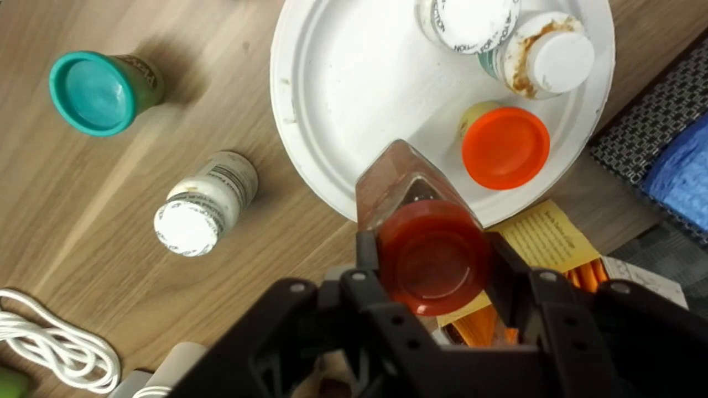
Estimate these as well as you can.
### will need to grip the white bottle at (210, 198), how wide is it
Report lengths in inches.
1.7 inches

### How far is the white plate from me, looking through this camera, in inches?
11.2 inches

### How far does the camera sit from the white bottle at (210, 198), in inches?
9.9 inches

